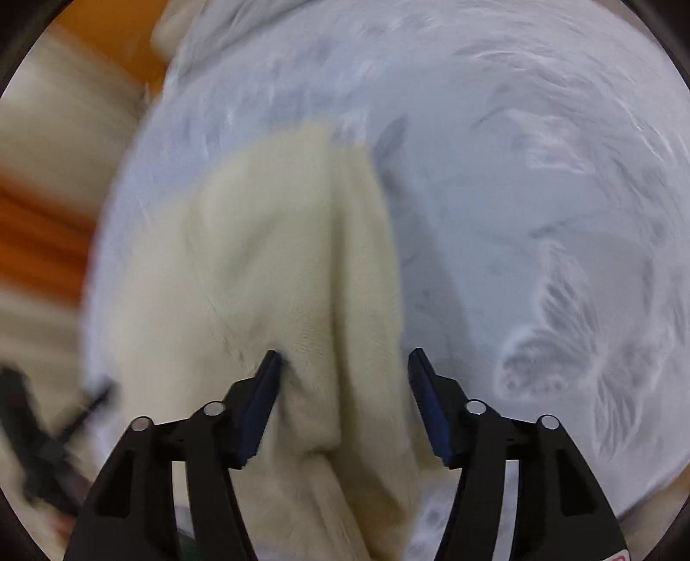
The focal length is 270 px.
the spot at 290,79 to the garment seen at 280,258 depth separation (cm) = 18.0
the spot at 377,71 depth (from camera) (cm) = 23.5
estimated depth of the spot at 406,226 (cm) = 17.1
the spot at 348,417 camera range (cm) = 10.5
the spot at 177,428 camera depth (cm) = 6.3
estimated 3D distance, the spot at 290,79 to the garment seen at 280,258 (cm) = 36.0
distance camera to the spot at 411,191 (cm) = 17.6
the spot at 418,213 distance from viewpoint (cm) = 17.0
